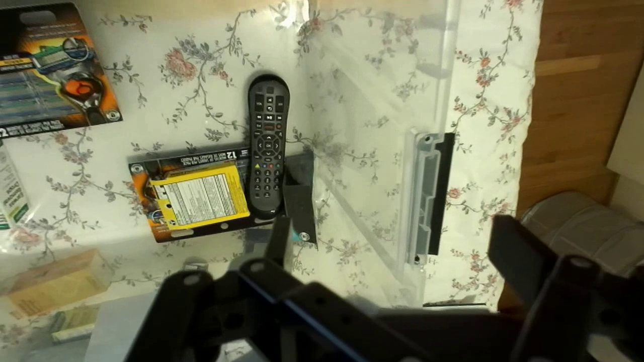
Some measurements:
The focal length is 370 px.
Measure the width of the black remote from the image. Answer in a sentence.
Answer: Width-wise, the black remote comes in at 4.6 centimetres.
Which object lies further away from the lens, the blue-and-orange packet seen at column 50, row 70 or the yellow box seen at column 200, row 196? Answer in a sentence.
Answer: Out of the blue-and-orange packet seen at column 50, row 70 and the yellow box seen at column 200, row 196, the one further from the camera is the yellow box.
Give me the range from the camera to the tan box seen at column 57, row 285. Answer in a sentence.
Answer: The tan box seen at column 57, row 285 appears at a camera distance of 51.2 centimetres.
